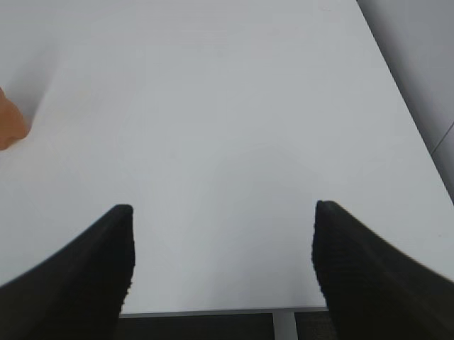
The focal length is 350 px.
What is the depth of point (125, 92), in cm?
50.4
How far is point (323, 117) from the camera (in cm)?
47.5
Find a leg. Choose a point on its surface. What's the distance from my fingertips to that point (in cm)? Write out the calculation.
Where the fingertips would meet: at (225, 230), depth ≈ 12.1 cm
Leg: at (284, 322), depth ≈ 36.8 cm
Forward = object depth - fingertip depth = 36.8 - 12.1 = 24.7 cm
Right of the fingertips ≈ 5.9 cm
Down from the fingertips ≈ 14.9 cm
Straight-line distance = sqrt(forward^2 + right^2 + down^2) = sqrt(24.7^2 + 5.9^2 + 14.9^2) = 29.4 cm
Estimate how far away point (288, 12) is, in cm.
62.3
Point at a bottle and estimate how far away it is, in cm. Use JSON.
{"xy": [10, 124], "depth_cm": 42.3}
